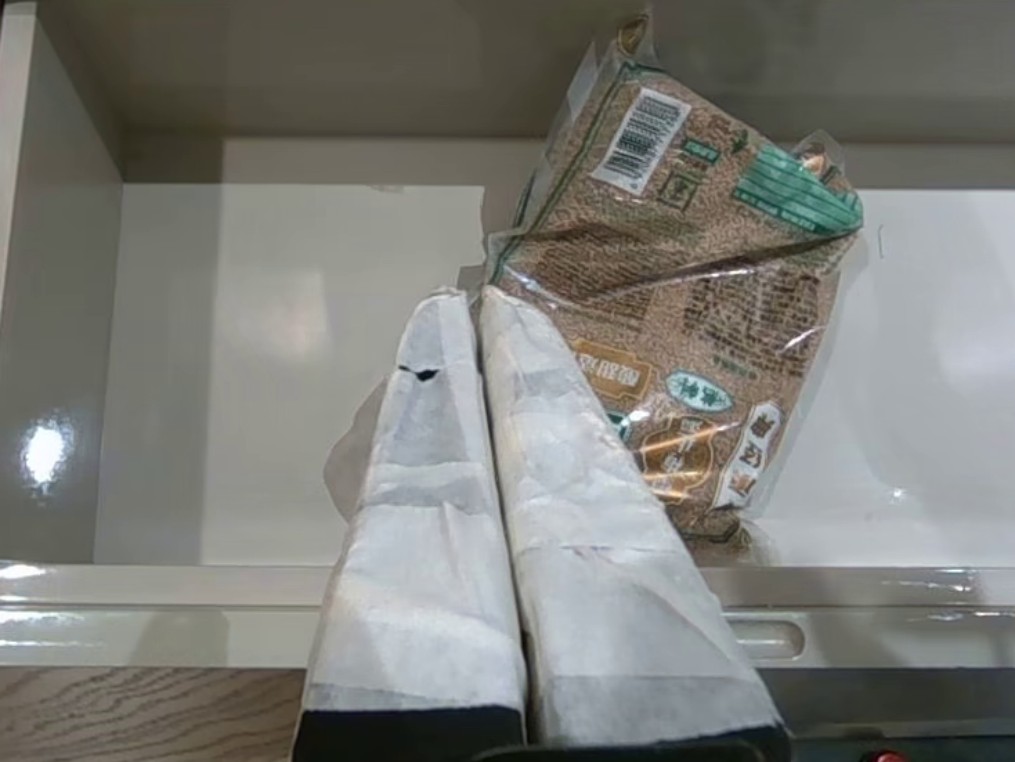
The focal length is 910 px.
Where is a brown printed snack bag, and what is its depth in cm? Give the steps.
Position in the image: (672, 249)
Edge pixels: (521, 204), (813, 356)
Span in the image = sqrt((813 - 521)**2 + (356 - 204)**2) = 329 px
Physical span ~ 18.0 cm
Depth = focal length * physical span / span in the image = 910 * 18.0 / 329 = 49.8 cm
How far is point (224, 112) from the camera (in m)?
0.55
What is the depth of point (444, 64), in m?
0.49
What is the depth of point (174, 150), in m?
0.58
